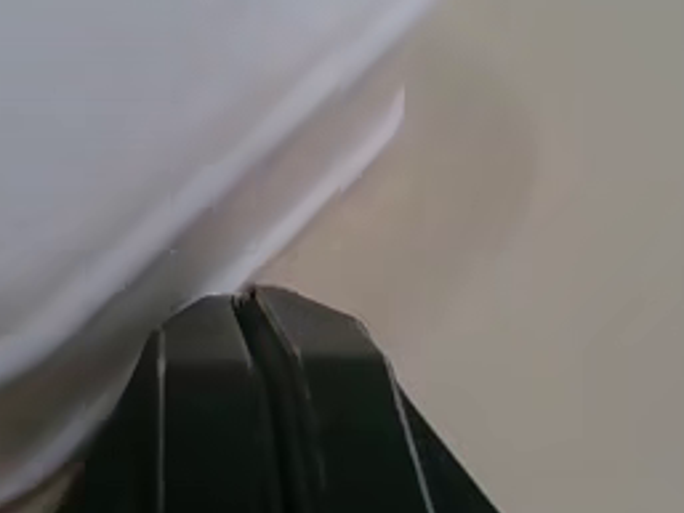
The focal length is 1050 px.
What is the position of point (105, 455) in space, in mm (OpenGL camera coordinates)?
(-15, -13, -66)

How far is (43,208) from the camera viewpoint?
0.08m

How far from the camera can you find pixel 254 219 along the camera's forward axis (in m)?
0.10

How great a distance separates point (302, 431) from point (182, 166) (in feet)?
0.09

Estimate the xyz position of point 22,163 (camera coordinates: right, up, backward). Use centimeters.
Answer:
(-2.5, 0.7, -8.0)

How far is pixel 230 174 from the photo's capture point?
8.7cm

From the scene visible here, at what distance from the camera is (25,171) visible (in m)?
0.08

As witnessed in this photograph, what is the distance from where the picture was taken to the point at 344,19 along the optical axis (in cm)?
10.1

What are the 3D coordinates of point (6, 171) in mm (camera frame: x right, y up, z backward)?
(-26, 7, -79)

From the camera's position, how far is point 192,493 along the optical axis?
0.06 metres

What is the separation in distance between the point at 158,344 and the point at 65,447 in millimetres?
23

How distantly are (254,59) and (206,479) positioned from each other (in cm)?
4.4

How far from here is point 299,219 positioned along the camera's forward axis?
0.11 metres

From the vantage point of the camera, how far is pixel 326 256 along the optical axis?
0.12m

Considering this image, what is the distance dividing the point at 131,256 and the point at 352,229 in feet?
0.15

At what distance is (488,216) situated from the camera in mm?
129
